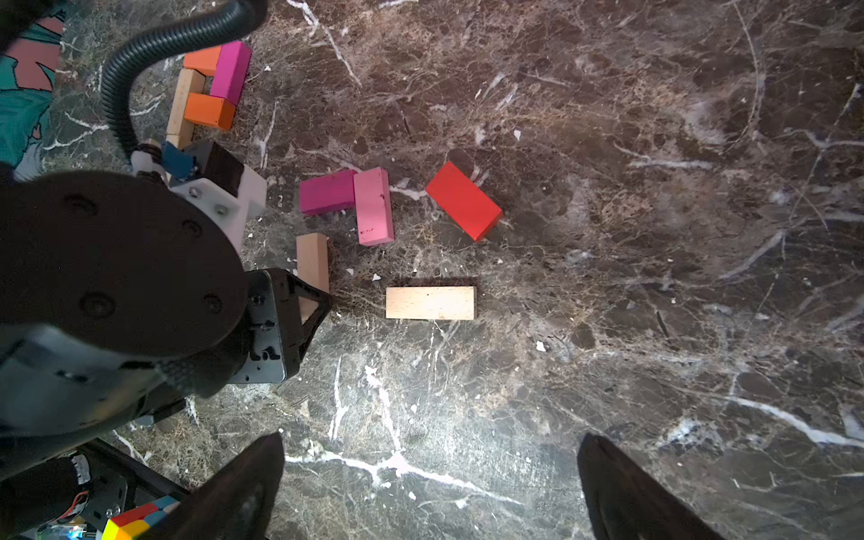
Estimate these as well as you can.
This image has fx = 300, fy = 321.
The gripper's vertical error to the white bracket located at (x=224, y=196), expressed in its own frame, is 4.5 centimeters up.
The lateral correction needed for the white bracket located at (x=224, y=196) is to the left.
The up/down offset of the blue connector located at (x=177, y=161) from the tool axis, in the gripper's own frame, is 6.5 centimeters up.
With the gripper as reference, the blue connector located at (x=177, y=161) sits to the left.
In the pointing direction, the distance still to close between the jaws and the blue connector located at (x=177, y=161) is 12.6 centimeters.
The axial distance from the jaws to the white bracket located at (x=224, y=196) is 13.0 centimeters.
